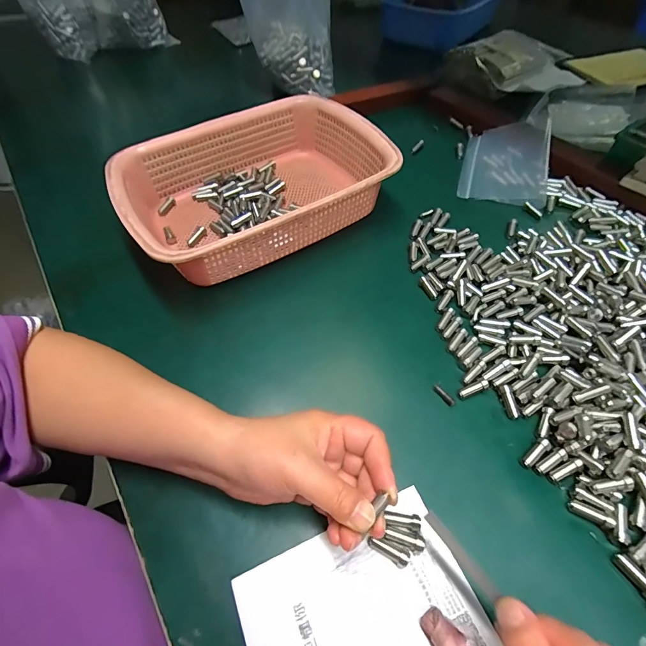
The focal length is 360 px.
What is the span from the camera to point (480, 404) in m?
0.311

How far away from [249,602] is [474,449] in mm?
194

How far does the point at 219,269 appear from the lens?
0.375 metres

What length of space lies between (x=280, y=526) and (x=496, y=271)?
1.064ft

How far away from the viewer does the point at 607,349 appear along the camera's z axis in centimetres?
32.1

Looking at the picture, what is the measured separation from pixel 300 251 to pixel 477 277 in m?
0.198

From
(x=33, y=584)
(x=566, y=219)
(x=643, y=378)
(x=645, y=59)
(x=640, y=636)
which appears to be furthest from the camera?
(x=645, y=59)

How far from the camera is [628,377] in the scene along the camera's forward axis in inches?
11.97

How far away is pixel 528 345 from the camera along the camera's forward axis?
0.334m

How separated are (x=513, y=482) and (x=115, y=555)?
0.282m

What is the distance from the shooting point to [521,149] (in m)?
0.537

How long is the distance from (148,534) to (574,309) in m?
0.412

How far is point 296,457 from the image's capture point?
0.220 m

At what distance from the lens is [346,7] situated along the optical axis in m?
0.964

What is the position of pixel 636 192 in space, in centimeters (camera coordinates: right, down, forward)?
(38.4, -16.0, 44.5)

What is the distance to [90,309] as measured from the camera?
15.35 inches

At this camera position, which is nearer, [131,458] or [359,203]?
[131,458]

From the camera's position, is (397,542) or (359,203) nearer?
(397,542)

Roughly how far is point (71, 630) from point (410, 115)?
717 mm

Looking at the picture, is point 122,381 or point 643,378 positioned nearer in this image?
point 122,381

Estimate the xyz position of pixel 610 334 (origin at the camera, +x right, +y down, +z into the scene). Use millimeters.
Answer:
(265, 11, 335)

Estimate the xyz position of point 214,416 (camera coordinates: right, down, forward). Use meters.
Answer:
(-0.073, 0.063, 0.246)

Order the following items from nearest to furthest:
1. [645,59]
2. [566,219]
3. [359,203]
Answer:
[359,203]
[566,219]
[645,59]
